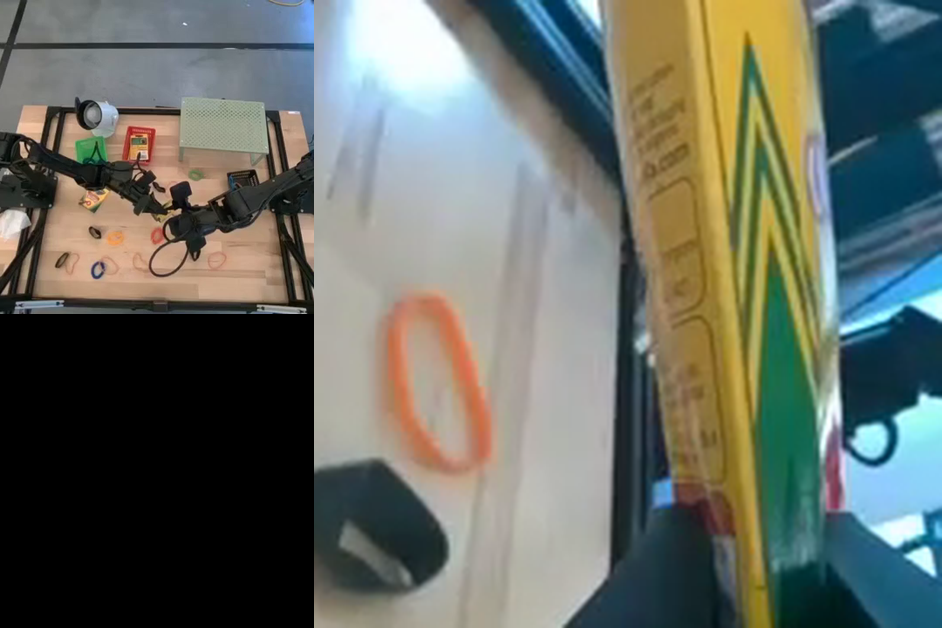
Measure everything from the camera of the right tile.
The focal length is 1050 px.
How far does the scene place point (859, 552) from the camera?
0.299ft

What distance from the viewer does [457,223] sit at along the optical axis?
0.43 metres

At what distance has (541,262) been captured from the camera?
48.6cm

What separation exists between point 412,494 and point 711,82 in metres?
0.25

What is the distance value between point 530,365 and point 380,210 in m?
0.10

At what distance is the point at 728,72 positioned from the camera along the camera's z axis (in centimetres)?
8.7

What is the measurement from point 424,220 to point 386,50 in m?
0.07

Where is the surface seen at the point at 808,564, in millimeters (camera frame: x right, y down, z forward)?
(16, 22, 88)

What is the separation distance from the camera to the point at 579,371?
18.92 inches

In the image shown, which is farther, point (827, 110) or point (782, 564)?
point (827, 110)

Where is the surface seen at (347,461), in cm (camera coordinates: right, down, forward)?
(-8.6, 4.6, 32.1)

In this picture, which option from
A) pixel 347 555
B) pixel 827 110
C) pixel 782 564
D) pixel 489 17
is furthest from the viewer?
pixel 827 110

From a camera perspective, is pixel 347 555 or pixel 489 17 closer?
pixel 347 555

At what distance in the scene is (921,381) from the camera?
0.72 meters

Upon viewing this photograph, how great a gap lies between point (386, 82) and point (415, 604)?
211mm

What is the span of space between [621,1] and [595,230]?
0.47 metres

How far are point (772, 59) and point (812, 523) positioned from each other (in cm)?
4.0

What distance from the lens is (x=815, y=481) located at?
8.9 centimetres

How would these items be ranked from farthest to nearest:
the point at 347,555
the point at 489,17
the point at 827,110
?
the point at 827,110 > the point at 489,17 > the point at 347,555

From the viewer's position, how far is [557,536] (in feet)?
1.35

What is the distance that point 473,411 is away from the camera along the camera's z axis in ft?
1.28

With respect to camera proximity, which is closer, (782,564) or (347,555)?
(782,564)

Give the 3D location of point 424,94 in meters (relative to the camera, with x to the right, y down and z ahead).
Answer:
(-0.085, -0.091, 0.446)
